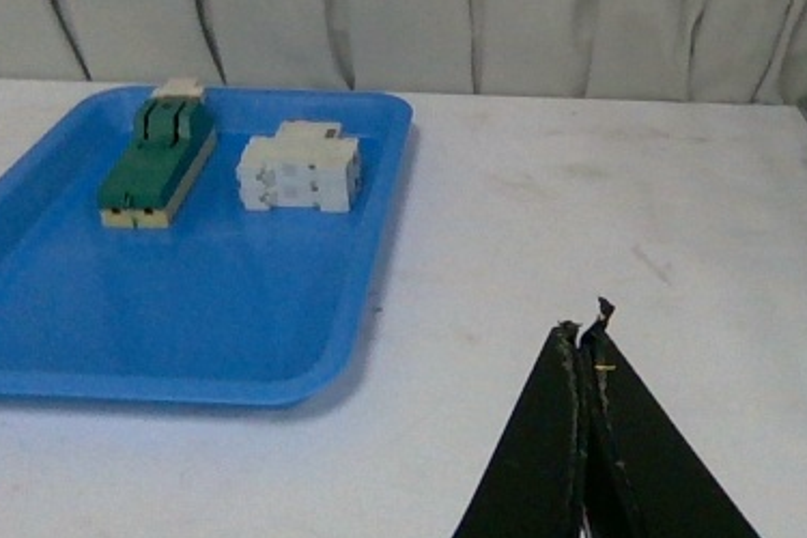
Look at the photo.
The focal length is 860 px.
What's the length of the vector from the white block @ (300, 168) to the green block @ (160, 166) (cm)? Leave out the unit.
10.0

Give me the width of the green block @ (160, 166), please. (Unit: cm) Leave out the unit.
5.4

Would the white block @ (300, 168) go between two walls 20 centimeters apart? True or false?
true

